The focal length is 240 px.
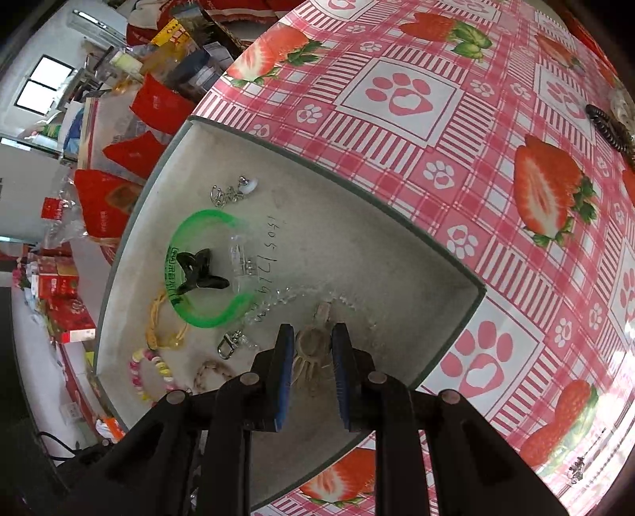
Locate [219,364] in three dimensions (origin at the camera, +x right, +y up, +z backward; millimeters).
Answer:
(-63, -64, -151)

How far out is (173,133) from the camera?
0.286 meters

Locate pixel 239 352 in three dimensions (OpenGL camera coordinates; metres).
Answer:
(-0.046, -0.052, -0.146)

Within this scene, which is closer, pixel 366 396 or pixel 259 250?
pixel 366 396

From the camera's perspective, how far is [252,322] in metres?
0.144

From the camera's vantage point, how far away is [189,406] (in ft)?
0.209

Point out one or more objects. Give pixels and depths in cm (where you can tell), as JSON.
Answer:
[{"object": "straw-coloured tasselled clip", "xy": [312, 349], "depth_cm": 13.0}, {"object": "dark bead bracelet", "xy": [607, 127]}, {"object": "strawberry cloth", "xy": [397, 95], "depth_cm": 12.9}]

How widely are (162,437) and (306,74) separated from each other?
9.33 inches

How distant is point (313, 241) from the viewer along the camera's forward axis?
0.135 m

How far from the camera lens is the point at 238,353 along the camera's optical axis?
14.6 cm

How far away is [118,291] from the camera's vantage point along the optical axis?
6.74 inches

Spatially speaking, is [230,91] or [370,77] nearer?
[370,77]

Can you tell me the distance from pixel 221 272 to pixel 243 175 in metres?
0.066

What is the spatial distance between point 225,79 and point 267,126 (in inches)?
2.57

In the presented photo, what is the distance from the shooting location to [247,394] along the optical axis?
71 millimetres

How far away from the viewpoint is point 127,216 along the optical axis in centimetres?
33.9

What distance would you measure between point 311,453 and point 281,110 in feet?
0.788

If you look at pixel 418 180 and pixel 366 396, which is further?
pixel 418 180
